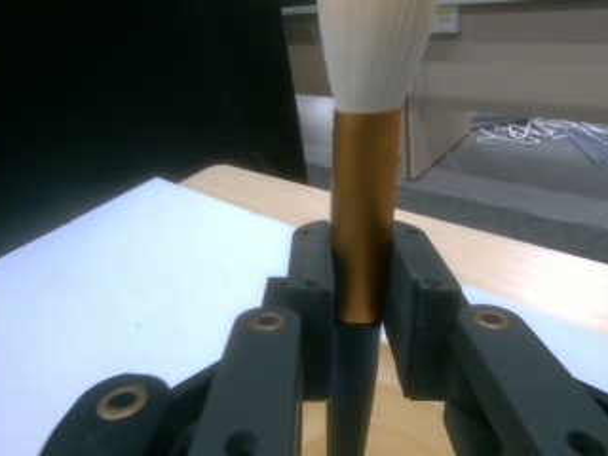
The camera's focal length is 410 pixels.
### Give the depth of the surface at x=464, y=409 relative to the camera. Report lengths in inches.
2.8 inches.

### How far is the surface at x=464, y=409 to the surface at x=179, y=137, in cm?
Around 126.5 centimeters.

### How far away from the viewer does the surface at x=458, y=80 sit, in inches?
Around 58.0 inches.

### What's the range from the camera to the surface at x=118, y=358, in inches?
Somewhere near 11.8 inches.

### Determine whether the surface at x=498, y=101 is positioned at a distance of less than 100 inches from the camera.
Yep

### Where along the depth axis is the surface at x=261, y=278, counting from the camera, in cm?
It's about 34.9 centimeters away.

